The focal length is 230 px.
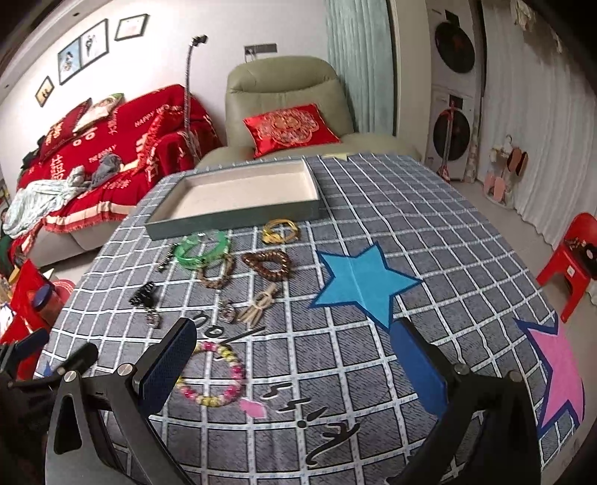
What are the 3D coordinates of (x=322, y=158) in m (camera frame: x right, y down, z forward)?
(0.083, -0.261, 0.579)

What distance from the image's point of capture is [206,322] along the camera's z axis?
22.0 centimetres

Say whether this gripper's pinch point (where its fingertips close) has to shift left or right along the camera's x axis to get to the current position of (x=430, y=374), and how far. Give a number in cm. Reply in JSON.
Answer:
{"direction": "right", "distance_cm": 4.9}

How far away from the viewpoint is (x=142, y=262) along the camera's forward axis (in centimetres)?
30.5

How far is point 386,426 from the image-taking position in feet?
0.42

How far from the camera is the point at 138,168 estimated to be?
1.01m

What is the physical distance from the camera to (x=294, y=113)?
105.6cm

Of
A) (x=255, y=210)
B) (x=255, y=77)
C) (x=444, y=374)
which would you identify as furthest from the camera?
(x=255, y=77)

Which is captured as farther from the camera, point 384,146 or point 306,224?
point 384,146

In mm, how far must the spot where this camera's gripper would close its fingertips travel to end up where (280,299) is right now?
110

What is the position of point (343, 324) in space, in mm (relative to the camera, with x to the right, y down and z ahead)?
(49, 66, 209)

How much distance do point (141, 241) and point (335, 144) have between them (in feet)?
2.97

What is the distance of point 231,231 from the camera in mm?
342

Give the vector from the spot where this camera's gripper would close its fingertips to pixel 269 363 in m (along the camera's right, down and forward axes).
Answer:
(-0.021, 0.059, 0.056)

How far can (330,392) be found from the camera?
159 mm

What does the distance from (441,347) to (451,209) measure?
29.6 centimetres

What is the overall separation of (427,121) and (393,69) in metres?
0.41

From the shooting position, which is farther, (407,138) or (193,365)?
(407,138)

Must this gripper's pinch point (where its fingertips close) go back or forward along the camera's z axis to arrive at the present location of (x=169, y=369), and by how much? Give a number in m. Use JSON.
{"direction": "back", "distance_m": 0.055}

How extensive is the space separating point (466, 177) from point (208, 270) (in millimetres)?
2513

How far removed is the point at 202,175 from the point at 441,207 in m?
0.51

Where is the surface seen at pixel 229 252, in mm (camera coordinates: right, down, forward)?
(-85, -4, 304)

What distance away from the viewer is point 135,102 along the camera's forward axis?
3.720 ft

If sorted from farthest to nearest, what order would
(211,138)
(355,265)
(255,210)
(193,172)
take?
(211,138)
(193,172)
(255,210)
(355,265)

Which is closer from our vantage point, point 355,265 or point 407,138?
point 355,265

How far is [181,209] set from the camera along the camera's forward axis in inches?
16.20

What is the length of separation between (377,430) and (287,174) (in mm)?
488
